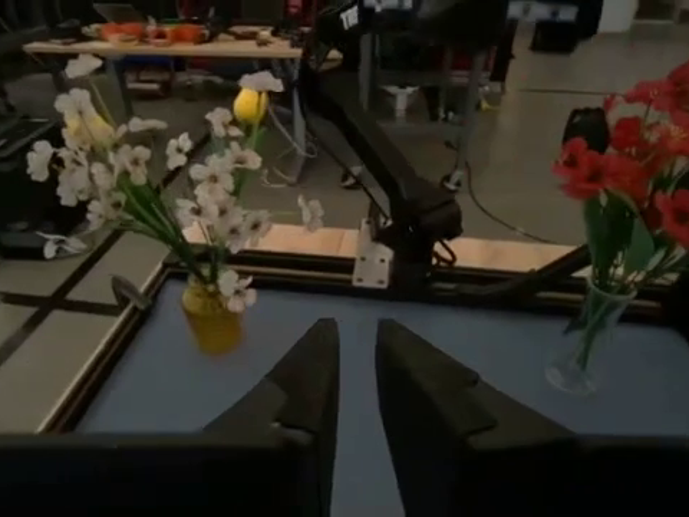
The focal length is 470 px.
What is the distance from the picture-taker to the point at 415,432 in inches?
3.08

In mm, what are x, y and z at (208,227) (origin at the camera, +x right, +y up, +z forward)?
(-118, 27, 398)

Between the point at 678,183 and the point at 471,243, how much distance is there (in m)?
0.466

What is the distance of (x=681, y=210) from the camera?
309 mm

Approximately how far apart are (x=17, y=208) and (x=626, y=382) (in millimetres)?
2406

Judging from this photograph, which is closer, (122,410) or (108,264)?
(122,410)

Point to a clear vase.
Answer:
(583, 352)

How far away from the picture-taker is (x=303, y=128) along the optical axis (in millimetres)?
3051

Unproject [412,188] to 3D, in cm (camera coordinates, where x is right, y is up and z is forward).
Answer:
(8.9, 9.2, 62.2)

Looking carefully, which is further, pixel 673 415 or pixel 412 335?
pixel 673 415

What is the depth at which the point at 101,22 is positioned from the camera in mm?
2810

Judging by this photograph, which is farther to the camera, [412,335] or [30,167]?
[30,167]

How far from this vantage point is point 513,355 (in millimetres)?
596

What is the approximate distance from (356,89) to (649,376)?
53.3cm

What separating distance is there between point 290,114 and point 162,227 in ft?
10.050

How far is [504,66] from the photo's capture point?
14.173ft

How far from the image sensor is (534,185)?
2.865 metres

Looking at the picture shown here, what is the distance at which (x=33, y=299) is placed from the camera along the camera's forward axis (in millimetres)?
1910
